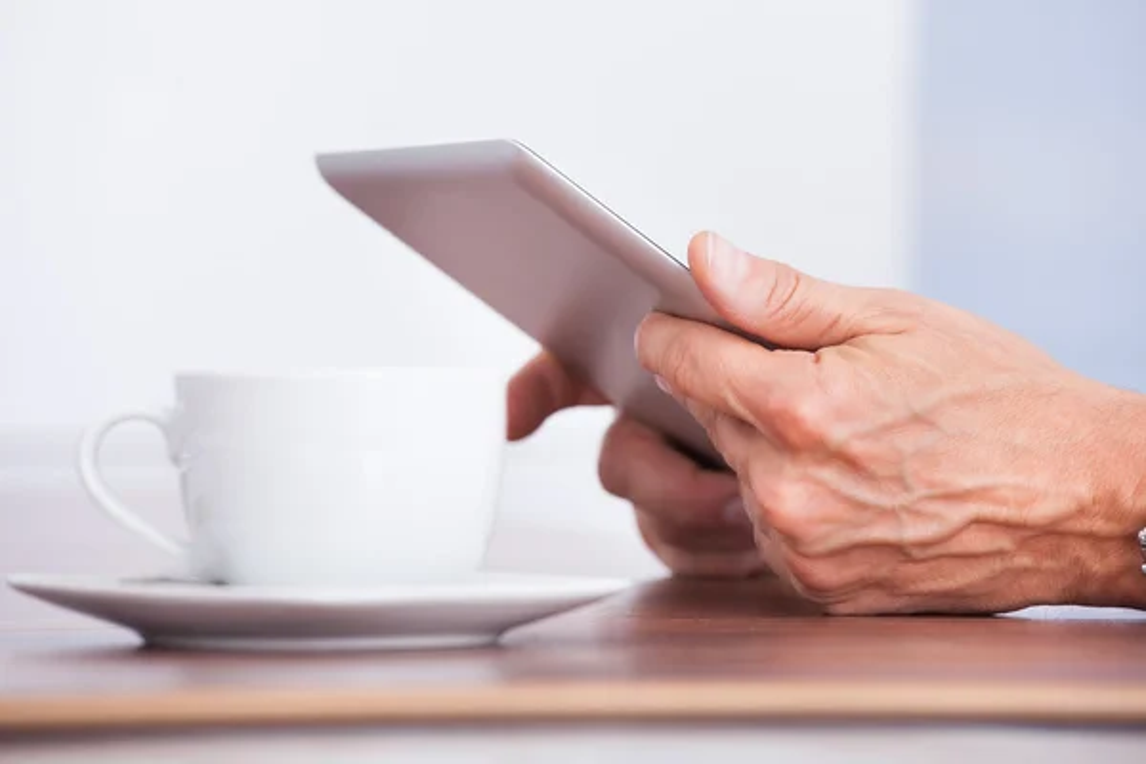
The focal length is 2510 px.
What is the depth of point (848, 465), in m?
0.78
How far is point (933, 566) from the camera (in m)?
0.78
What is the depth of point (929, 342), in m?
0.78
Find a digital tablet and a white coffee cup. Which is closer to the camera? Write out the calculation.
Digital tablet: pixel (535, 258), depth ≈ 79.5 cm
White coffee cup: pixel (327, 476), depth ≈ 63.8 cm
Compare the depths: 63.8 < 79.5
Closer to the camera: white coffee cup
